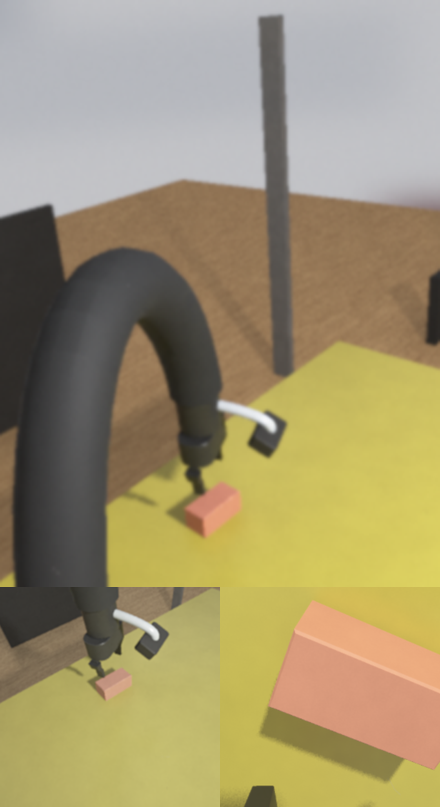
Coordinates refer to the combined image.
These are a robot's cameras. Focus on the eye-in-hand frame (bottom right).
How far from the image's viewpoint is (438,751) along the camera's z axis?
0.518ft

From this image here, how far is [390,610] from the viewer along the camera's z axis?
6.47 inches

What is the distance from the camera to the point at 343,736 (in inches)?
8.19

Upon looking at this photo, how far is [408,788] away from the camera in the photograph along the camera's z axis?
0.222 m

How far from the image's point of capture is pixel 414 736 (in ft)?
0.510

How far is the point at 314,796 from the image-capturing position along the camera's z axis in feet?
0.781

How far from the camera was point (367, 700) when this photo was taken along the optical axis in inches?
5.90

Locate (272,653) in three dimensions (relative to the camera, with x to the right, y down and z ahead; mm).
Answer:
(-28, -22, 187)

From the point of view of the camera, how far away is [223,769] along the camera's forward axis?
23.7 cm

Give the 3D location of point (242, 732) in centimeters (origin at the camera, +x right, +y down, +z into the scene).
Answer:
(-5.0, 2.0, 21.8)
